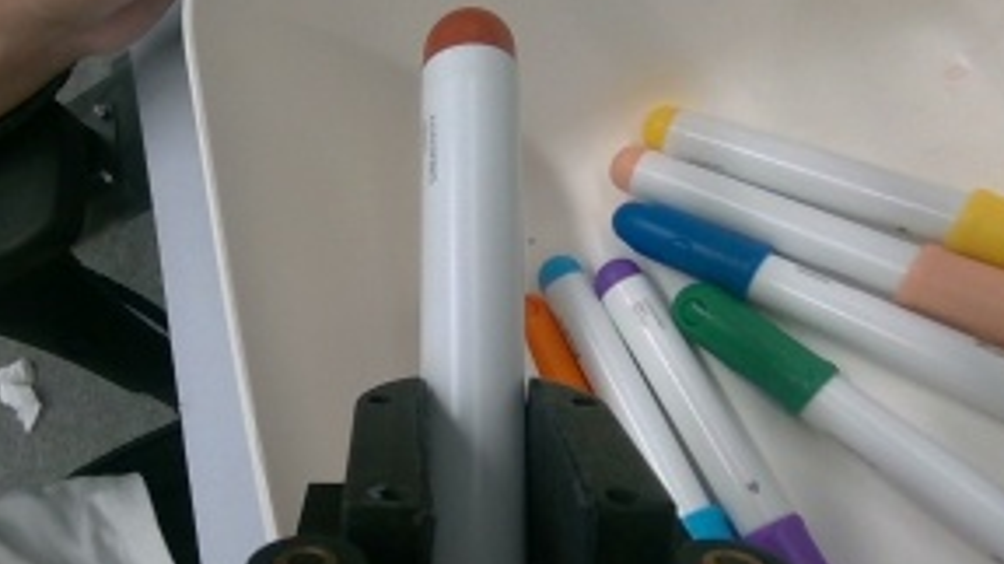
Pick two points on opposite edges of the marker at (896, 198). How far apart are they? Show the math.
Physical span ≈ 1.4 cm
Edges: (887, 230), (903, 176)
Apparent span = √((903 − 887)² + (230 − 176)²) = 56 px
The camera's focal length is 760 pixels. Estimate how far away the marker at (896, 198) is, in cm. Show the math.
Distance = focal length × physical span ÷ apparent span = 760 × 1.4 ÷ 56 = 19.0 cm
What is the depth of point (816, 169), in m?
0.207
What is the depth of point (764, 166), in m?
0.214
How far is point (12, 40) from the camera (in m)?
0.300
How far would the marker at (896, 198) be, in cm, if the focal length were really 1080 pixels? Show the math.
Distance = focal length × physical span ÷ apparent span = 1080 × 1.4 ÷ 56 = 27.0 cm
